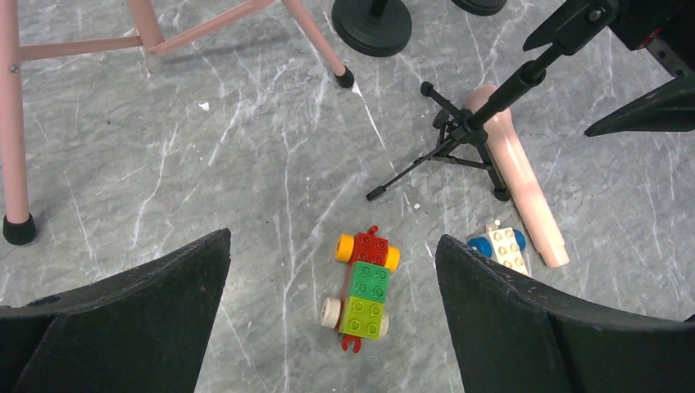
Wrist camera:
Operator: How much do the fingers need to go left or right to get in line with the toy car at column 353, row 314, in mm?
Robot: 12 millimeters right
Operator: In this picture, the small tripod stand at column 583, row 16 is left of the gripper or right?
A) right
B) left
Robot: A) right
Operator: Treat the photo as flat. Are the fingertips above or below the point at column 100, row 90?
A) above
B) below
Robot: B) below
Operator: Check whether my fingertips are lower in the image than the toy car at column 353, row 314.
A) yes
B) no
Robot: B) no
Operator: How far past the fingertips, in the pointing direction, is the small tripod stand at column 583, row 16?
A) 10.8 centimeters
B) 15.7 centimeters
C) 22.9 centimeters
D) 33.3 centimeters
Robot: B) 15.7 centimeters
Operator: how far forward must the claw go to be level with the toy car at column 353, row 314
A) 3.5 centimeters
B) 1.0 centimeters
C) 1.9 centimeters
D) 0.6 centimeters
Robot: A) 3.5 centimeters
